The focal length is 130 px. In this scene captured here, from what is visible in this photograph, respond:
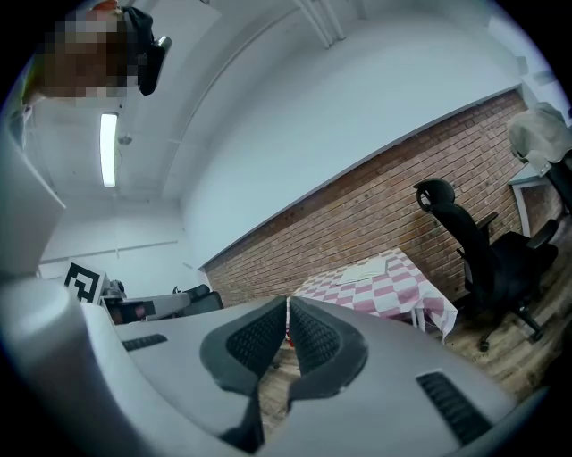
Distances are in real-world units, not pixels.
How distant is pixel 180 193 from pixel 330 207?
317.2 cm

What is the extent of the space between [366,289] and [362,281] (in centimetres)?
10.6

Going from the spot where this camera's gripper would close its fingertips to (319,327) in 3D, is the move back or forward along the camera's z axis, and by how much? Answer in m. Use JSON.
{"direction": "back", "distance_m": 0.040}

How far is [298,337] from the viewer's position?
8.3 centimetres

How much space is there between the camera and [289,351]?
4.135 feet

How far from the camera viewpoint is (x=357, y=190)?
969mm

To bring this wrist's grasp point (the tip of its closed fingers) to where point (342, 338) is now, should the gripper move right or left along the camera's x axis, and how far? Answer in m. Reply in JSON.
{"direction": "right", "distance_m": 0.032}

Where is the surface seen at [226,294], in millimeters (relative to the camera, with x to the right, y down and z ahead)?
(-1063, 1143, 2086)

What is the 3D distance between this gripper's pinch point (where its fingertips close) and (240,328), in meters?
0.052

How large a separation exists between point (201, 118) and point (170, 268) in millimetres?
2667

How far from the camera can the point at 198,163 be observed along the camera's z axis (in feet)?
6.667

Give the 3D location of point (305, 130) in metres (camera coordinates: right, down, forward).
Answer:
(0.145, -0.830, 1.002)

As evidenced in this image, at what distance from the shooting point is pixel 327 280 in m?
0.910

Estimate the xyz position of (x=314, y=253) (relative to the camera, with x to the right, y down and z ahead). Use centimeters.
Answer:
(23.5, 22.6, 119.9)

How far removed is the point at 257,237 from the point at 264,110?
1.468m

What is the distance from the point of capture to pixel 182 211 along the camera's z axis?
8.449ft

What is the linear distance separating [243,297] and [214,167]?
1.970m

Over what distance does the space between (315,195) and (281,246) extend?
613mm

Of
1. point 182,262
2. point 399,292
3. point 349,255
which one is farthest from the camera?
point 182,262

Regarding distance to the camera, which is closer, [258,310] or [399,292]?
[258,310]

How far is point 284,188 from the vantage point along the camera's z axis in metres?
1.158

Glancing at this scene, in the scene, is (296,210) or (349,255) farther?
(296,210)

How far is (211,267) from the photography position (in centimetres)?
228.4

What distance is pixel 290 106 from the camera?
41.19 inches

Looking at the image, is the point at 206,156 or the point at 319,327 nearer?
the point at 319,327

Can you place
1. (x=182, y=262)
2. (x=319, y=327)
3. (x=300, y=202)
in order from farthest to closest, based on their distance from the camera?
(x=182, y=262), (x=300, y=202), (x=319, y=327)

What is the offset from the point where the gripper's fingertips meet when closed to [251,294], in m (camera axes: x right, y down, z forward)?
(-0.495, 0.869, 1.610)
